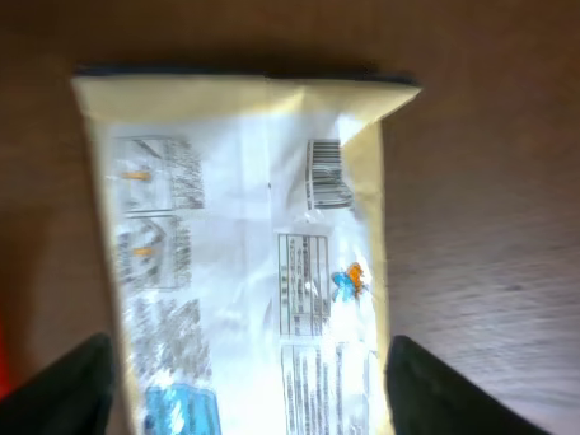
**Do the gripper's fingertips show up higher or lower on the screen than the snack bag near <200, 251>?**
Lower.

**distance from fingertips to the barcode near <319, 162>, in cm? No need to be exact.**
roughly 10 cm

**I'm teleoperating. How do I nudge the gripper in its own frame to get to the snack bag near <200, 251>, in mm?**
22 mm to the left, then 25 mm down, then 88 mm forward.

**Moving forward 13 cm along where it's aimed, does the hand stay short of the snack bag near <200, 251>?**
No

